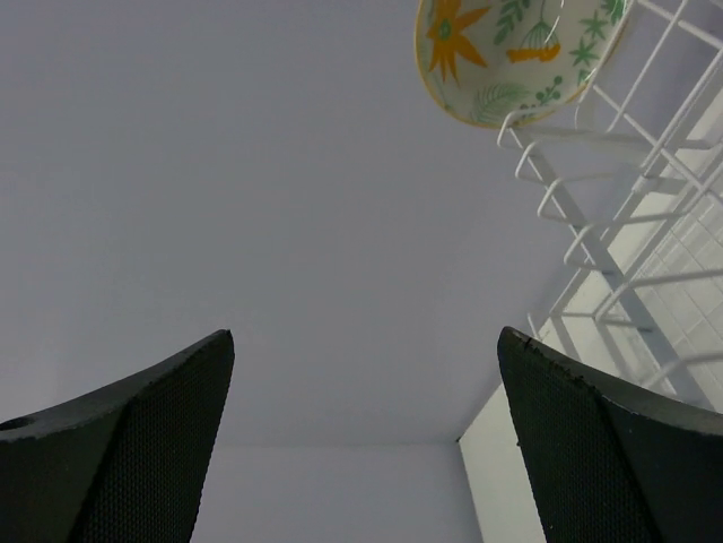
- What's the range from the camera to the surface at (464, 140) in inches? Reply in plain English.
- Somewhere near 19.3 inches.
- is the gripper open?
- yes, it's open
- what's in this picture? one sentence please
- two dark gripper fingers point up from the bottom edge, with a white wire rack on the right holding a bowl with a floral pattern, all against a plain grey background.
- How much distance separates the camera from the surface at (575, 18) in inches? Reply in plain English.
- Roughly 10.9 inches from the viewpoint.
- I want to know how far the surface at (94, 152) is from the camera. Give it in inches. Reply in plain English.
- Looks like 18.4 inches.
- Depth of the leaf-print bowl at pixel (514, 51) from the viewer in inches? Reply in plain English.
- Depth: 11.8 inches.
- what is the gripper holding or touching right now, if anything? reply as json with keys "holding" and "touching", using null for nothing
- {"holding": null, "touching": null}
